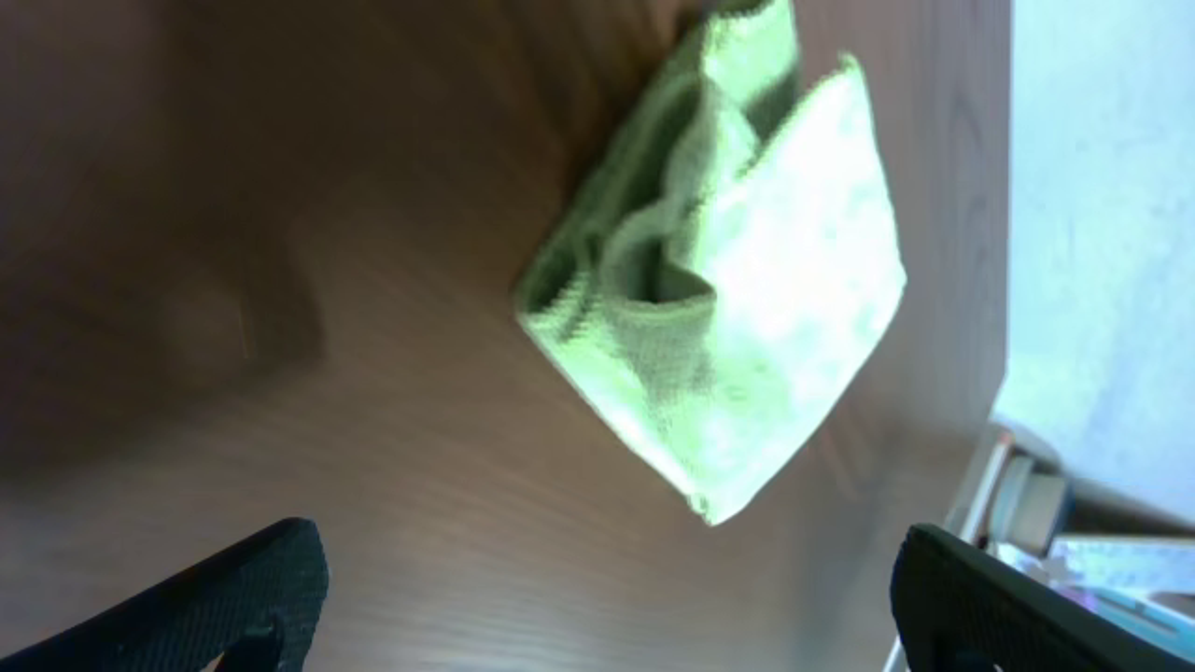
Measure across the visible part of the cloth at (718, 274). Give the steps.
True span ≈ 12.6 cm
Endpoints: (607, 423), (864, 81)
Span in the image = √((864 − 607)² + (423 − 81)²) = 428 px
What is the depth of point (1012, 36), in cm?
44.3
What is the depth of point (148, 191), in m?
0.100
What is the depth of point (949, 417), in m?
0.678
